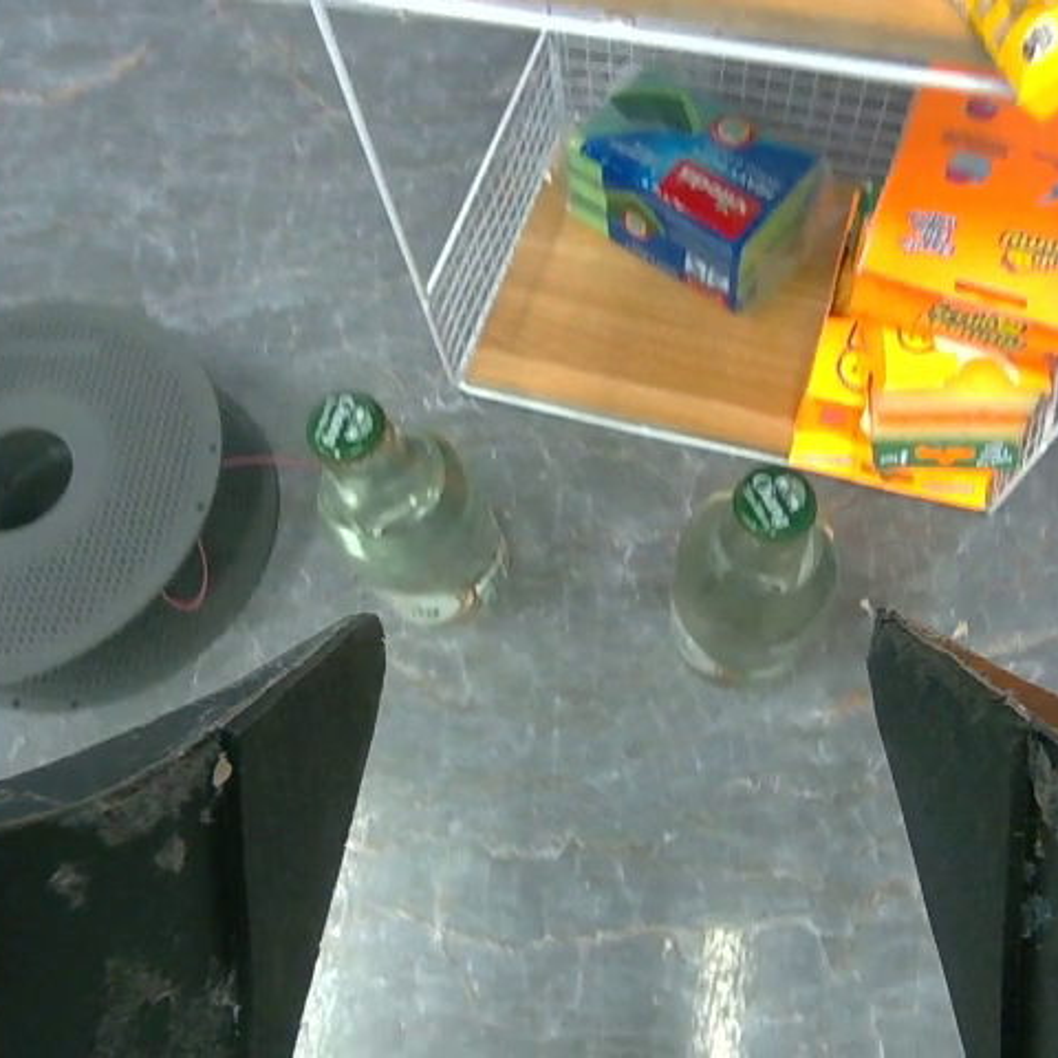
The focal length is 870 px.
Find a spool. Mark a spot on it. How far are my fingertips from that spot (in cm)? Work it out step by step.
Where the fingertips would meet: pixel (622, 636), depth: about 14.9 cm
Spool: pixel (89, 435), depth: about 40.9 cm
Forward = object depth - fingertip depth = 40.9 - 14.9 = 26.0 cm
Right of the fingertips: about -25.9 cm
Down from the fingertips: about -6.4 cm
Distance = sqrt(forward^2 + right^2 + down^2) = sqrt(26.0^2 + (-25.9)^2 + (-6.4)^2) = 37.3 cm
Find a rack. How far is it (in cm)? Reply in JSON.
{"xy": [543, 318], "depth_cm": 48.9}
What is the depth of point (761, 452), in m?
0.465
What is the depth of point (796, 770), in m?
0.409
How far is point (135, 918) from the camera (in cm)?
7.5
